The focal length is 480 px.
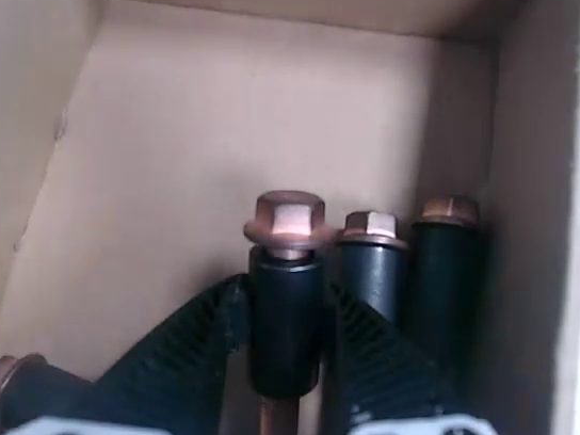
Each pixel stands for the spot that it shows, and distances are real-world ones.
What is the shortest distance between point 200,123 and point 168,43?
0.121ft

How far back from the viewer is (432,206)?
0.144 m

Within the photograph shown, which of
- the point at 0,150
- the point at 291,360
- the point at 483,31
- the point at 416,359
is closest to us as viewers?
the point at 416,359

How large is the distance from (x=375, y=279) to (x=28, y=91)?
122 millimetres

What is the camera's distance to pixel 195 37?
0.609ft

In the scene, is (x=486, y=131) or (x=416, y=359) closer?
(x=416, y=359)

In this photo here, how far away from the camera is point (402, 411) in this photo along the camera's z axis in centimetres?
8.1

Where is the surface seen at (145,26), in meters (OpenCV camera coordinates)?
(-0.056, -0.074, 0.189)

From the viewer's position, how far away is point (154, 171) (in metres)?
0.172

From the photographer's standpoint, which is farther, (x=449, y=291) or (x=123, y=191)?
(x=123, y=191)

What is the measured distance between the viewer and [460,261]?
0.440 feet

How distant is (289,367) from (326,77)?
4.15 inches

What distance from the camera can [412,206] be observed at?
158 mm

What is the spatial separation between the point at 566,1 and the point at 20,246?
0.580ft

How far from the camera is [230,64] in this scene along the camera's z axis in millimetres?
181

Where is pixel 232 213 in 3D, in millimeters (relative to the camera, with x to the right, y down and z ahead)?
(-19, -1, 164)

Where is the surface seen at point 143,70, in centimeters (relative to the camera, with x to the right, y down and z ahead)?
(-5.5, -5.5, 18.4)

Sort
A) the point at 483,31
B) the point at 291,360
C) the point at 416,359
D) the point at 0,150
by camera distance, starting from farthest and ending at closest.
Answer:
the point at 483,31 > the point at 0,150 > the point at 291,360 > the point at 416,359

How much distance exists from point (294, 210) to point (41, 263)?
99 millimetres

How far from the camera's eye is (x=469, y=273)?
136mm

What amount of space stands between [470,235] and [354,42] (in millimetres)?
85

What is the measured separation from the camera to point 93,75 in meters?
0.185

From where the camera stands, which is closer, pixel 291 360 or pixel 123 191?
pixel 291 360
